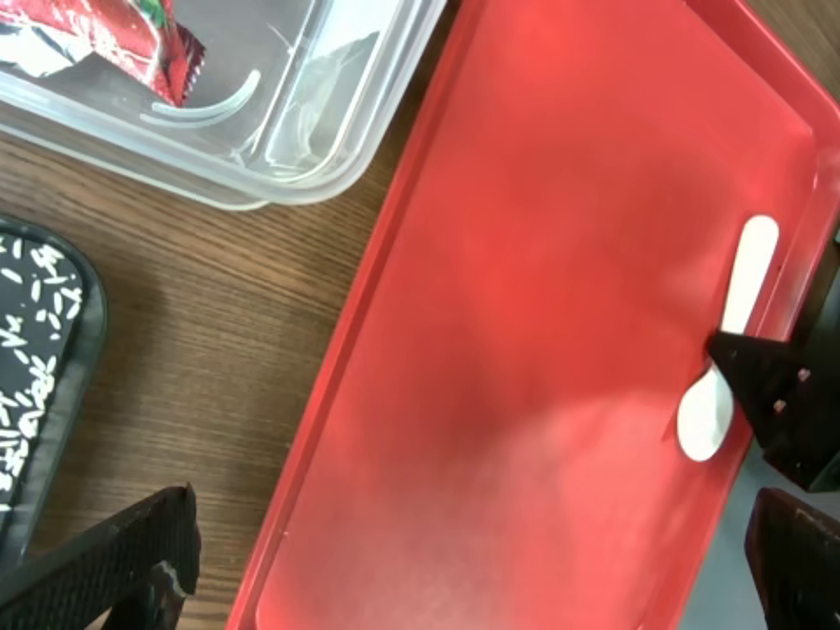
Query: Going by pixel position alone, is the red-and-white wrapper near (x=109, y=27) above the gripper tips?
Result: Yes.
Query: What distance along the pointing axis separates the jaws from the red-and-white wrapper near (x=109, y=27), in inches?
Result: 4.3 inches more.
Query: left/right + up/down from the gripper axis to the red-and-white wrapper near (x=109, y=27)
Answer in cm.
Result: Move 10.4 centimeters to the left and 7.6 centimeters up.
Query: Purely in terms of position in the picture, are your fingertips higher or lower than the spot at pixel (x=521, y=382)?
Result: The fingertips are lower in the picture.
